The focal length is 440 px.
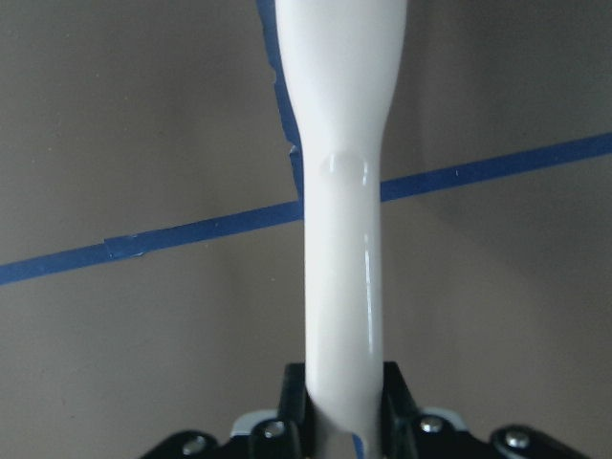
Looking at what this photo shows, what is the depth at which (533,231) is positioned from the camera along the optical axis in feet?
0.708

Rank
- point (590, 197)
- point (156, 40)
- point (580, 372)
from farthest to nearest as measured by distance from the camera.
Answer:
1. point (580, 372)
2. point (590, 197)
3. point (156, 40)

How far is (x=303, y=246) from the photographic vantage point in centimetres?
21.5

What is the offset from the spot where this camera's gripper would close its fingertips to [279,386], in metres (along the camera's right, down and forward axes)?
(-0.028, 0.025, 0.076)

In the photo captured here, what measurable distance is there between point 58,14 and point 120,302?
135 mm

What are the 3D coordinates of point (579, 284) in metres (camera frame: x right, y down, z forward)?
(0.136, 0.029, 0.223)

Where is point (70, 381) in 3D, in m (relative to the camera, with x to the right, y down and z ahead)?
(-0.128, 0.082, 0.234)

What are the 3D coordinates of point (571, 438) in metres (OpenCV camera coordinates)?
(0.146, 0.119, 0.246)

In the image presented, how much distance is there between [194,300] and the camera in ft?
0.731

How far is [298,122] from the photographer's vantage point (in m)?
0.137

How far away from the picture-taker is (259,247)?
21.5cm

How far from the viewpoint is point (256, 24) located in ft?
0.614

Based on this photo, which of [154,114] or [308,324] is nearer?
[308,324]

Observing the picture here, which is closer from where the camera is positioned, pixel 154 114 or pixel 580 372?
pixel 154 114

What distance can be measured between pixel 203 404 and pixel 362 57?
0.645 ft

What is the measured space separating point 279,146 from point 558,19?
13.4 cm

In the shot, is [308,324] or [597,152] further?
[597,152]

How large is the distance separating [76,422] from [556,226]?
27.1 centimetres

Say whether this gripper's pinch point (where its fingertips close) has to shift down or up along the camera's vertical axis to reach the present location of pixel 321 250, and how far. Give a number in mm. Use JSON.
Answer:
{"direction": "up", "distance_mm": 53}

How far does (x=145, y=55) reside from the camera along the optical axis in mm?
192

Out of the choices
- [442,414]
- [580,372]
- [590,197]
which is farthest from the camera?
[580,372]

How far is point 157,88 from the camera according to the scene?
0.196 m

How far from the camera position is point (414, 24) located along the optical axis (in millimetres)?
191

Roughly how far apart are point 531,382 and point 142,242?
21.5 cm

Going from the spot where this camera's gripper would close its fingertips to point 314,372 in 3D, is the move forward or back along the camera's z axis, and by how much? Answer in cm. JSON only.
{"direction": "back", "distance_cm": 2.7}

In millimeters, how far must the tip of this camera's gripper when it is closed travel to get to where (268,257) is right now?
79

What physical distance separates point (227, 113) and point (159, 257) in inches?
3.07
